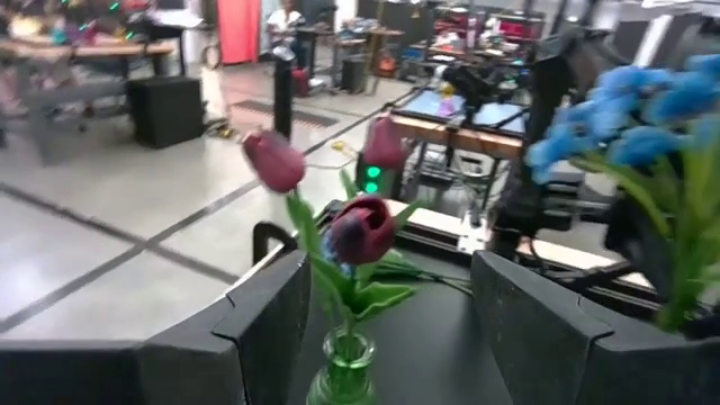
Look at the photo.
(1) For this image, determine the depth of point (151, 68). (in m) Use a full sentence.
Solution: Judging by eye, point (151, 68) is 3.42 m from the camera.
(2) What's the camera's distance to point (515, 365) (m)? Use a full sentence.
Solution: Looking through the camera, point (515, 365) is about 0.08 m away.
(3) dist point (21, 30) to point (473, 100) (m)? Use a full sentence.
Solution: The straight-line distance between point (21, 30) and point (473, 100) is 3.16 m.
(4) distance camera point (69, 237)
(in m) Use a full sentence.
Solution: The photo places point (69, 237) at a depth of 1.99 m.
(5) How far does the camera sit from point (293, 282) (m)? Use a full sentence.
Solution: The distance between the lens and point (293, 282) is 0.08 m.
(6) How far off is point (21, 30) from whoever took this picture (m)? Use a full sentence.
Solution: From the viewpoint of this photo, point (21, 30) is 2.58 m away.
(7) Need depth of point (557, 297) from the camera. (in m) Use a full sentence.
Solution: The scene depth at point (557, 297) is 0.07 m.
